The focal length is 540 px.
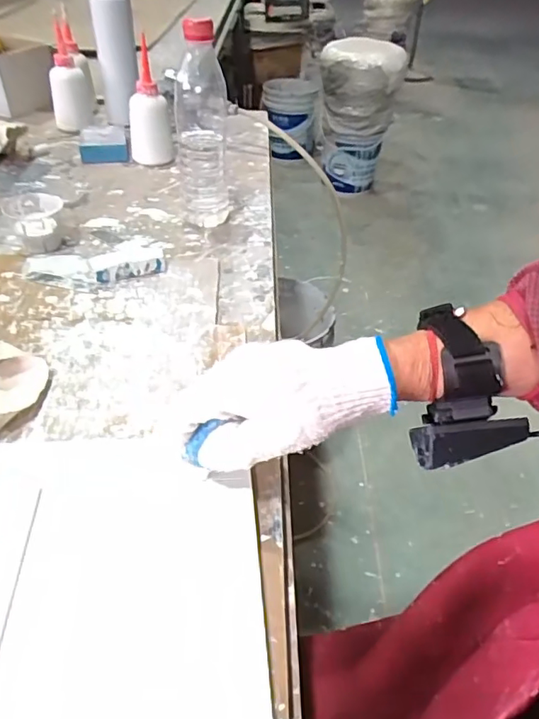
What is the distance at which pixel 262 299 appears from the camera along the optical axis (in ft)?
1.827

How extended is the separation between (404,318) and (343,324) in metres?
0.212

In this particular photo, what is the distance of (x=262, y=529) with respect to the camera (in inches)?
14.11

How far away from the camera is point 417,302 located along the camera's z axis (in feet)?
6.631

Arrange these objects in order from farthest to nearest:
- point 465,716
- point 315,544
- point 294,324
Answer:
point 294,324 → point 315,544 → point 465,716

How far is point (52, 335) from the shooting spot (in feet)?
1.610

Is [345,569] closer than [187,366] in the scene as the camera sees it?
No

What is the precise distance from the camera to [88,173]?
79.0 centimetres

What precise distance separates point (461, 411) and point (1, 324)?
0.410m

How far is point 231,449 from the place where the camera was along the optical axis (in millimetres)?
331

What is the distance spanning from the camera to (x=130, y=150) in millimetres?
820

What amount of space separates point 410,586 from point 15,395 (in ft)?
3.183

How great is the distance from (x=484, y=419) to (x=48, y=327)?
1.257 ft

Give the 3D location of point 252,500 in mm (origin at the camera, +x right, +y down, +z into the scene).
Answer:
(-11, 94, 358)

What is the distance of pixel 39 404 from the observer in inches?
16.58

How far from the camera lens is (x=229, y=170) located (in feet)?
2.703

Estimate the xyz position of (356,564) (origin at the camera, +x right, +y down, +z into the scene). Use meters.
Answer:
(0.189, 0.445, 1.175)

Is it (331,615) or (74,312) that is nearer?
(74,312)

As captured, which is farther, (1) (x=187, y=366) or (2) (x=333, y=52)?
(2) (x=333, y=52)

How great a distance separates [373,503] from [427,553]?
0.164 metres

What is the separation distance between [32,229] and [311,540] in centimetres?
91.2

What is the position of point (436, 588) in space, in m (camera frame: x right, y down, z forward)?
(0.113, 0.154, 0.364)

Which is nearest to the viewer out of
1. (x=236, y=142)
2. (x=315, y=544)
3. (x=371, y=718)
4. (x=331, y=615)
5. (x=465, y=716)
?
(x=465, y=716)
